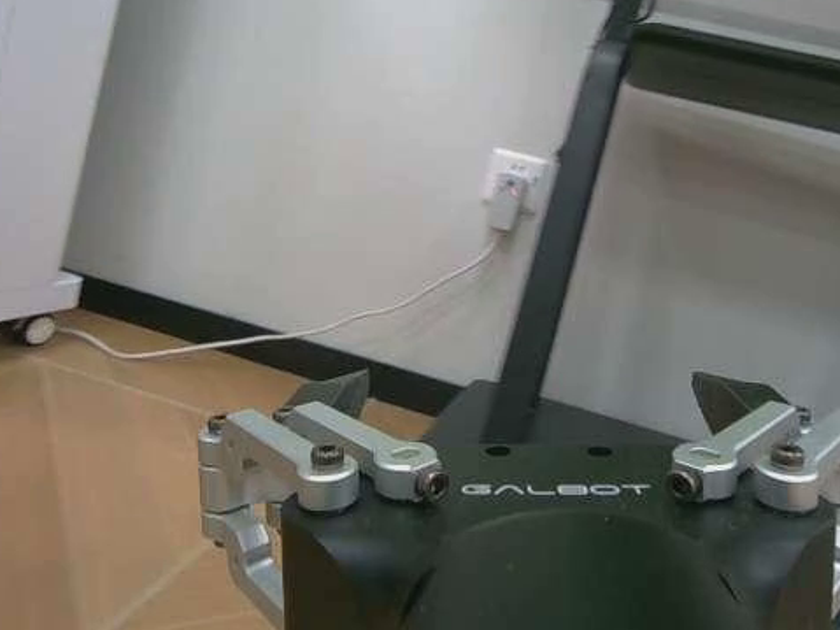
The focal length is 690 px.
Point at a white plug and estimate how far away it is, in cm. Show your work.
Position in the image: (509, 192)
Opposite edges: (501, 231), (512, 172)
Size in pixels = sqrt((512 - 501)^2 + (231 - 172)^2) = 60 px
True size ≈ 9.0 cm
Depth = focal length * true size / size in pixels = 690 * 9.0 / 60 = 103.5 cm
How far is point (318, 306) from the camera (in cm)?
111.6
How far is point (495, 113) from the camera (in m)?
1.066
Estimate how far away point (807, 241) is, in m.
1.007
